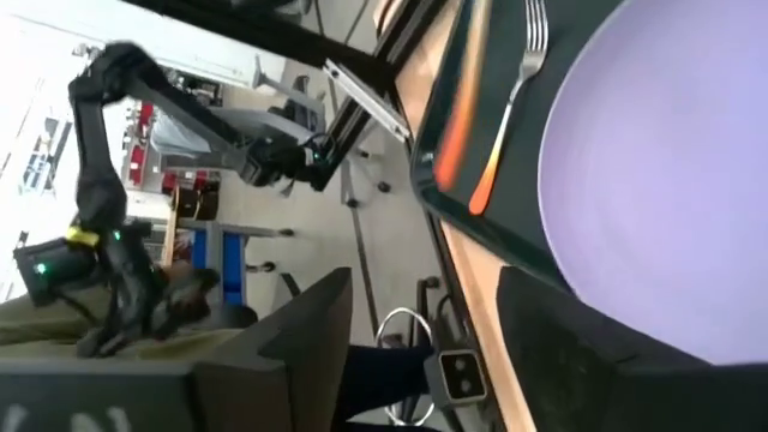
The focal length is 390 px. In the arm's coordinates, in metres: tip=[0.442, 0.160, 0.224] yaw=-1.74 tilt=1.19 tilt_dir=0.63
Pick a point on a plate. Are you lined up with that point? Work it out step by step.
Plate: at (654, 154)
Where the gripper would land if it went straight down: (754, 320)
Error right in the picture ≈ -0.023 m
Error up in the picture ≈ 0.112 m
Picture right, in the arm's axes = (cos(yaw), sin(yaw)) = (cos(-1.74), sin(-1.74)) = (-0.168, -0.986)
Picture up, in the arm's axes = (-sin(yaw), cos(yaw)) = (0.986, -0.168)
Move = error right * picture right + error up * picture up = -0.023 * (-0.168, -0.986) + 0.112 * (0.986, -0.168) = (0.114, 0.004) m
New position = tip + move = (0.442, 0.160) + (0.114, 0.004) = (0.556, 0.164) m
Length of the move = sqrt(0.114^2 + 0.004^2) = 0.114 m
Lined up (within 0.02 m)? 0.114 >= 0.02, so no
